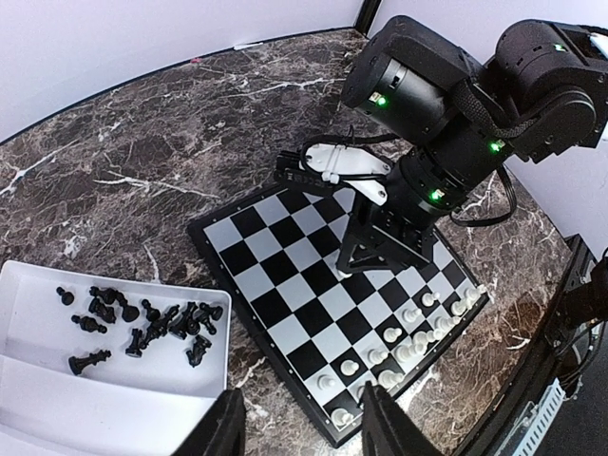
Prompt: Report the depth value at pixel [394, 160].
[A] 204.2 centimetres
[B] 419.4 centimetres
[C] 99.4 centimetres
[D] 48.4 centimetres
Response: D

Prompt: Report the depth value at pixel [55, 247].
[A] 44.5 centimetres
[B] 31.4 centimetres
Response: B

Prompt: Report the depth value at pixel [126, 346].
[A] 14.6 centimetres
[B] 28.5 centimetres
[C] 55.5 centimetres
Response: B

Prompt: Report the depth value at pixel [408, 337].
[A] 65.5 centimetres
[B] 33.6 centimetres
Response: B

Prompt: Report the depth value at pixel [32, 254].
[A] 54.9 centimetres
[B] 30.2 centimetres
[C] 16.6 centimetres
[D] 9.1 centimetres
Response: B

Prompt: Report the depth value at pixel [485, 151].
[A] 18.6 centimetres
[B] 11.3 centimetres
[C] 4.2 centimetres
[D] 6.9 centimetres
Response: A

